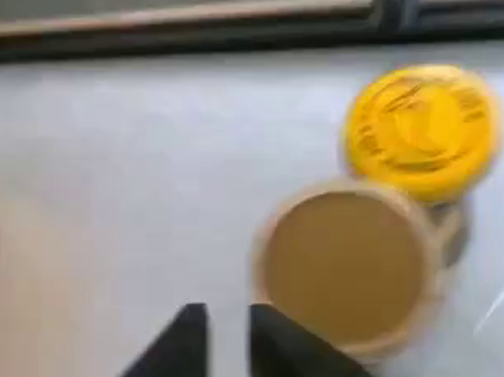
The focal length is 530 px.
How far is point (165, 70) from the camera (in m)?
0.37
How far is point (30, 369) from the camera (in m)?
0.33
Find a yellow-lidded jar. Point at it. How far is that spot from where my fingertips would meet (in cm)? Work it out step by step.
Where the fingertips would meet: pixel (230, 325), depth ~ 10.9 cm
Yellow-lidded jar: pixel (421, 128), depth ~ 17.5 cm
Forward = object depth - fingertip depth = 17.5 - 10.9 = 6.6 cm
Right of the fingertips ~ 7.0 cm
Down from the fingertips ~ -5.4 cm
Total distance = sqrt(forward**2 + right**2 + down**2) = sqrt(6.6**2 + 7.0**2 + (-5.4)**2) = 11.0 cm
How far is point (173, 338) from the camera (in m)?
0.09
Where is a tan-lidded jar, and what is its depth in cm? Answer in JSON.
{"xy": [356, 268], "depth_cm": 16.2}
